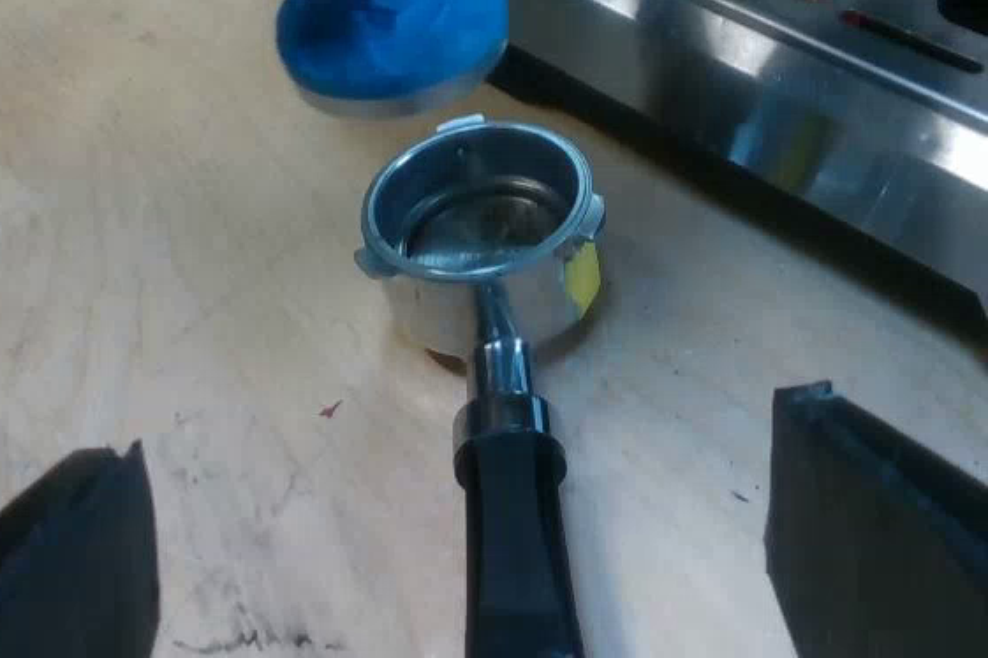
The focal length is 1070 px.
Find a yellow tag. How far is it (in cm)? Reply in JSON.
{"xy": [583, 270], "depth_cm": 26.5}
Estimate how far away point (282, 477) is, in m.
0.272
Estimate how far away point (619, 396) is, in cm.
27.3
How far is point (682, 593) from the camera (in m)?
0.239
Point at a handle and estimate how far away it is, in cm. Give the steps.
Position in the image: (508, 472)
Edges: (467, 548), (563, 543)
Span in pixels = √((563 − 467)² + (548 − 543)²) = 96 px
Real span ≈ 2.0 cm
Depth = focal length × real span / span in pixels = 1070 × 2.0 / 96 = 22.3 cm
